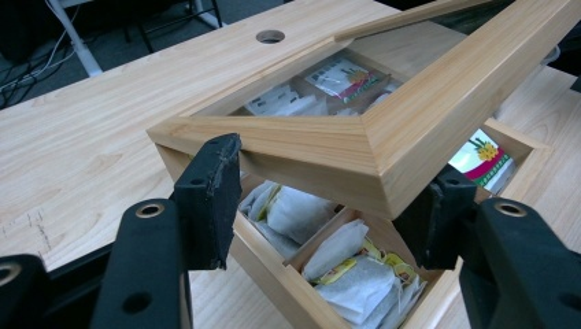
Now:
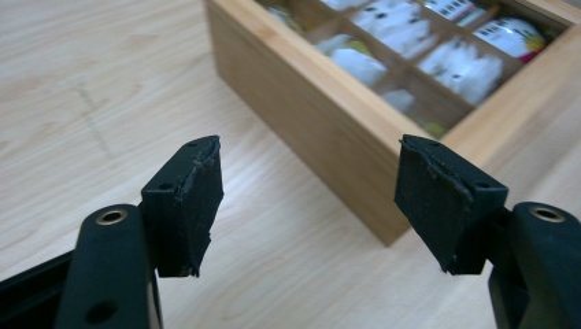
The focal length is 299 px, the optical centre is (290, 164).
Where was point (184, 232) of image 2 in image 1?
on the gripper
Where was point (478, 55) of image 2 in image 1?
hidden
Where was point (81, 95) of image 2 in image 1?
[38, 231]
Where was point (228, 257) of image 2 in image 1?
out of view
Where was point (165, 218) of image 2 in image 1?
on the gripper
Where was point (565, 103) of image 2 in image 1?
[538, 191]
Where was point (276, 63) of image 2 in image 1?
hidden
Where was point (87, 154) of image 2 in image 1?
hidden
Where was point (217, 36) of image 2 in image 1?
[171, 168]
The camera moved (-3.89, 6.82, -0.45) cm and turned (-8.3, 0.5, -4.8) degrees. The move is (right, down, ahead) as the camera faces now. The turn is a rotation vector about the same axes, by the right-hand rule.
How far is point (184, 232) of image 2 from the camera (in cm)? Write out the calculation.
Match in image 1: it moves with the camera, so can't triangulate
Depth by eye ≈ 7.5 cm
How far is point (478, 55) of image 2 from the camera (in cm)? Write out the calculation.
Match in image 1: hidden, so can't triangulate
Depth by eye ≈ 22.8 cm
